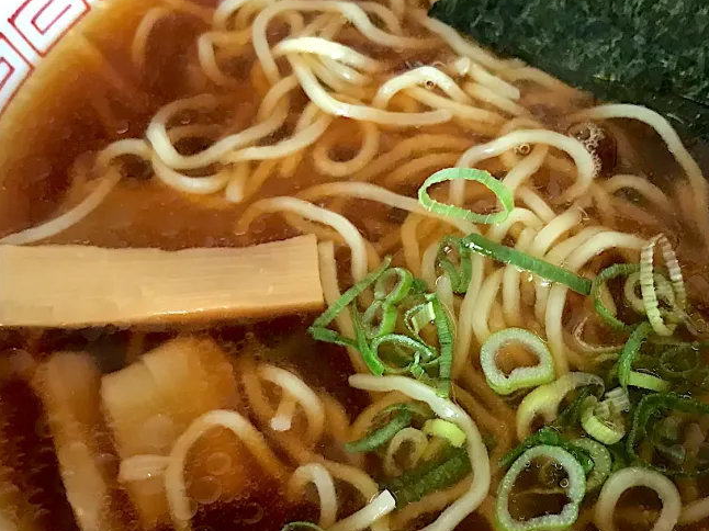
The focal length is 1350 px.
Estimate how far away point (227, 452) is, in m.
0.225
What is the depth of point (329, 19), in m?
0.267
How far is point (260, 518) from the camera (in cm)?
22.4
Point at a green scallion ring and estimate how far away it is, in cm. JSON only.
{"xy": [666, 445], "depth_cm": 22.7}
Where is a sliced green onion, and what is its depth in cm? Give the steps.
Position in the image: (527, 263)
Edge pixels: (461, 238), (589, 287)
Span in pixels = sqrt((589 - 461)^2 + (287 - 238)^2) = 137 px
Real span ≈ 2.4 cm
Depth = focal length * real span / span in pixels = 1350 * 2.4 / 137 = 23.6 cm
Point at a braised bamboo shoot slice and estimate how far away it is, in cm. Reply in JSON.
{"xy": [154, 284], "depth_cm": 23.3}
